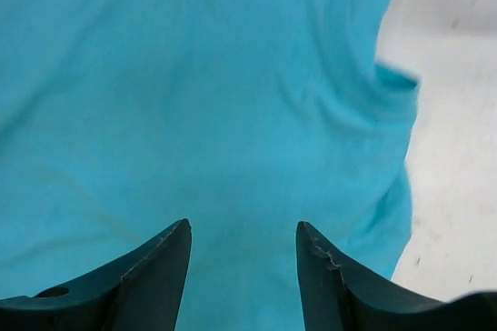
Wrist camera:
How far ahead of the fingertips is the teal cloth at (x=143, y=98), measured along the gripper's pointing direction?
14.5 centimetres.

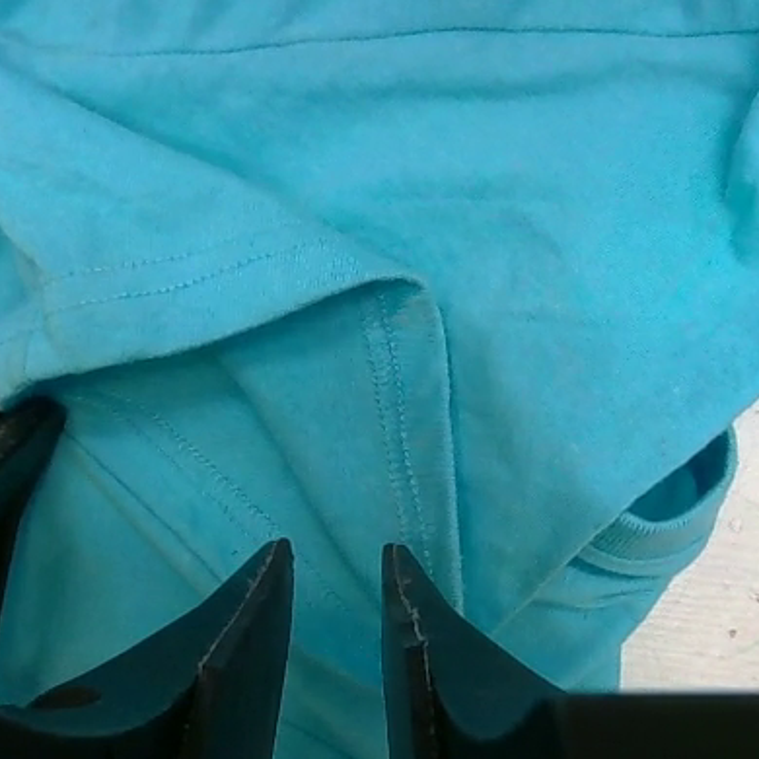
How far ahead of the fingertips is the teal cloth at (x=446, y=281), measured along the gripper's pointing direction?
5.2 centimetres.

